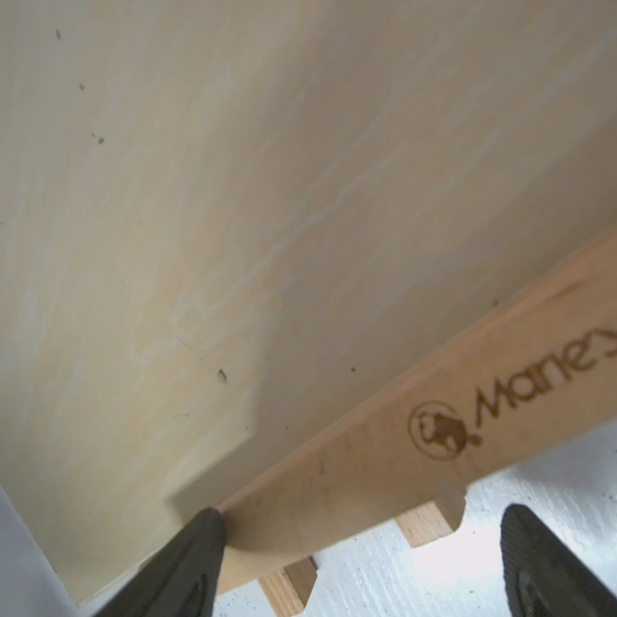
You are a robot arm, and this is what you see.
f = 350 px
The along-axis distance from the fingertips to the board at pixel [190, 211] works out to 44 millimeters.
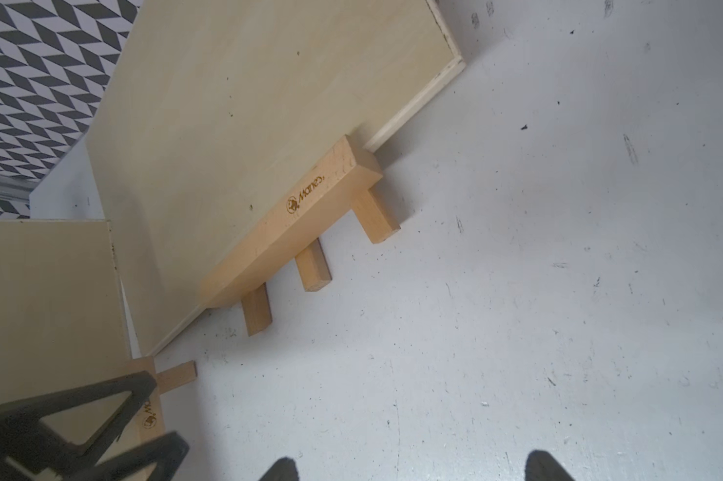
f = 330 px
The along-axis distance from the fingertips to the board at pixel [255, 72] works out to 245 millimeters.
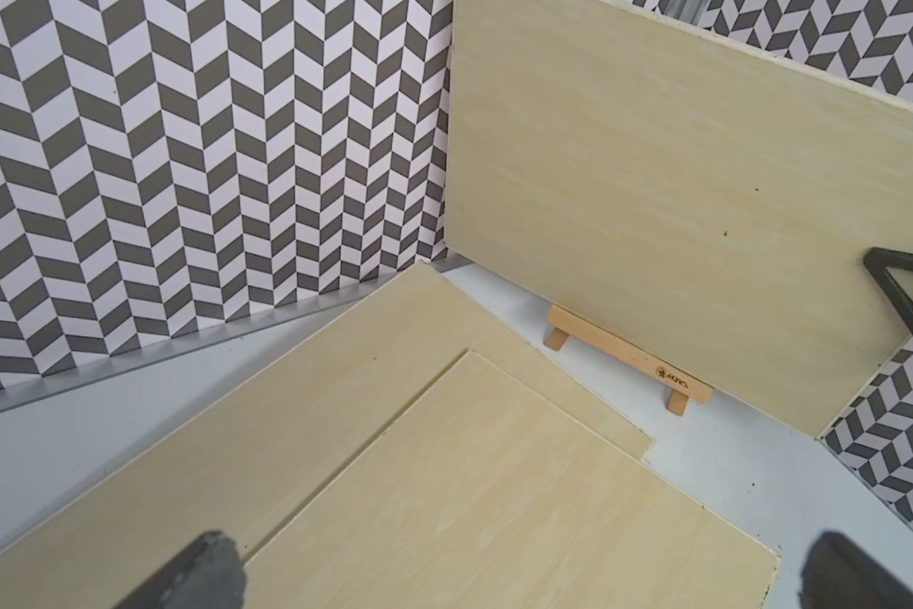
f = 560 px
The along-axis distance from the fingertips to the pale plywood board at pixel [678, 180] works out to 384 millimeters.
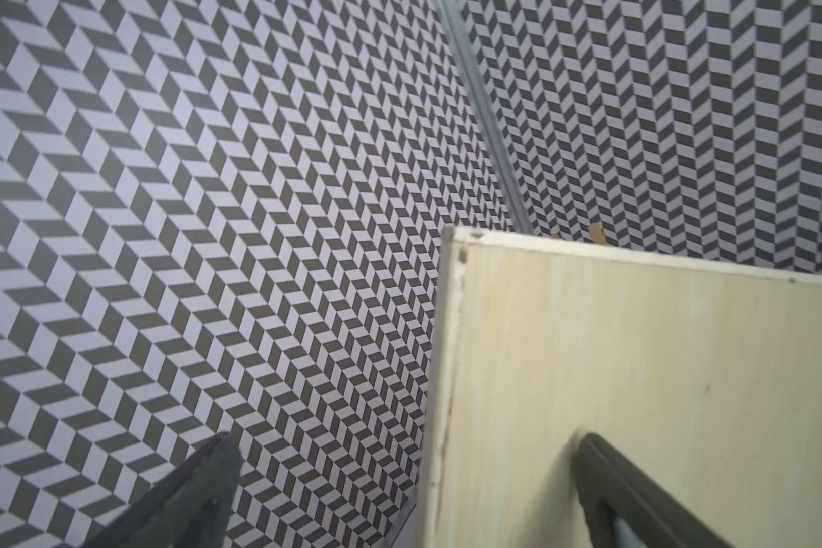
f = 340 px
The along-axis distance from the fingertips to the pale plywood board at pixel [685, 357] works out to 14 millimeters.
